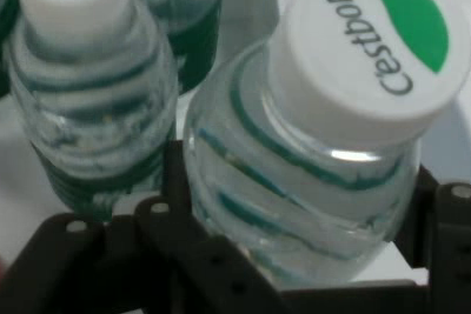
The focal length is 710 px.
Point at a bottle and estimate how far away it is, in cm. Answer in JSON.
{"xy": [93, 67], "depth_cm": 21.9}
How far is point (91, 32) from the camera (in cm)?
20.4
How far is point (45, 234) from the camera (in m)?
0.14
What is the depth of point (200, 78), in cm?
33.6
